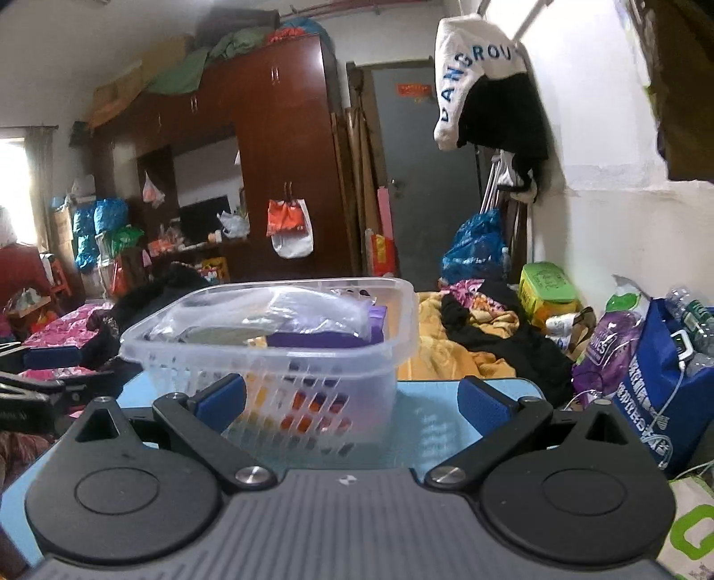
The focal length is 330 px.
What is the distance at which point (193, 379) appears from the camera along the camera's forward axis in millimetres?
267

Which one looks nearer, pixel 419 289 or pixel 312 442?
pixel 312 442

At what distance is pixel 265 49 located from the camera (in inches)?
79.40

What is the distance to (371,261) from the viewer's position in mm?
2632

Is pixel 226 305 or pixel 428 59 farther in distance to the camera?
pixel 428 59

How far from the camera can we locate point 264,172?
2369 mm

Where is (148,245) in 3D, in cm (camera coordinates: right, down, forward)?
(-195.6, -50.9, 272.4)

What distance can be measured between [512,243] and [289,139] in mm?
1736

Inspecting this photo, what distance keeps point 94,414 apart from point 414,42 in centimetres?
325.9

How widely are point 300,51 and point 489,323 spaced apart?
234.5cm

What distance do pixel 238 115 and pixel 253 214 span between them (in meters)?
0.834

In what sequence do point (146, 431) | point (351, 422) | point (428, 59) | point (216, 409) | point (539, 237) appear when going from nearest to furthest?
point (146, 431) → point (216, 409) → point (351, 422) → point (539, 237) → point (428, 59)

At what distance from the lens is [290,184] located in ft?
7.788

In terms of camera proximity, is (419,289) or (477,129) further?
(419,289)

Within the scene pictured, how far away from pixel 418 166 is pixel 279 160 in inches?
42.78

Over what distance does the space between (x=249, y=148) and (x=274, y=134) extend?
0.237 metres

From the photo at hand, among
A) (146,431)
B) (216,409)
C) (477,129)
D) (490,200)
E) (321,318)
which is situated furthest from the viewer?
(490,200)

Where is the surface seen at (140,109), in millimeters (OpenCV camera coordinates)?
(-2029, -1802, 2308)

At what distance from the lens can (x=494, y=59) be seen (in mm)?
1000

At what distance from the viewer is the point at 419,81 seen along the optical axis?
87.62 inches

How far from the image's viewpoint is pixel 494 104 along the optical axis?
101.7 cm

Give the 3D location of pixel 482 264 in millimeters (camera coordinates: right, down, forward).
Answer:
(595, -156, 1444)

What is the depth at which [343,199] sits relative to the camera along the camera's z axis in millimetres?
2378
